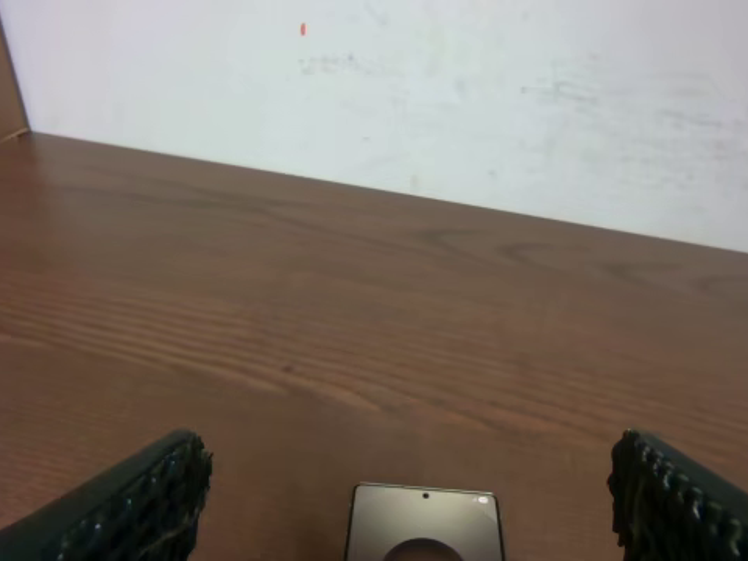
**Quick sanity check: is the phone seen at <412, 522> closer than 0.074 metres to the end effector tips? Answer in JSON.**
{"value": false}

